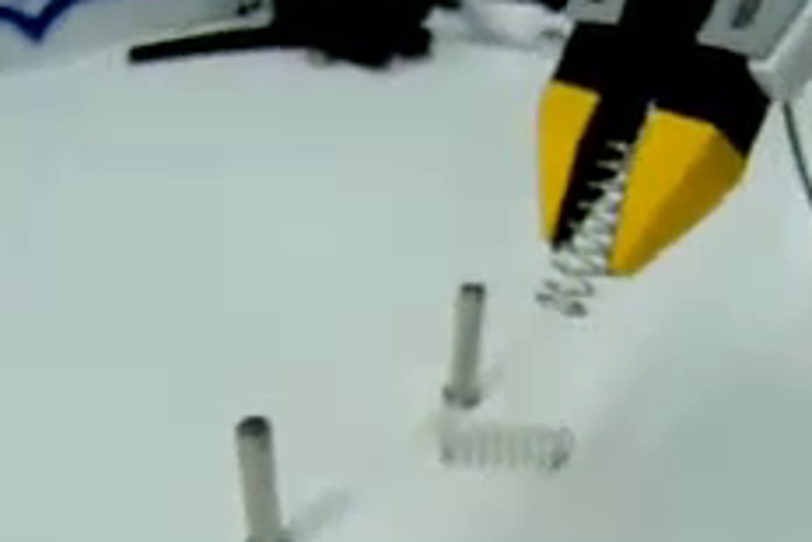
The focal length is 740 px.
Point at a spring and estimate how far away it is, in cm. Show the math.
Pixel: (491, 445)
Endpoints: (441, 442), (571, 449)
Apparent span = sqrt((571 - 441)**2 + (449 - 442)**2) = 130 px
True span ~ 5.4 cm
Distance = focal length * true span / apparent span = 740 * 5.4 / 130 = 30.7 cm
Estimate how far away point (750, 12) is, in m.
0.170
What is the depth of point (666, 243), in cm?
19.4
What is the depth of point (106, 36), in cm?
200.1
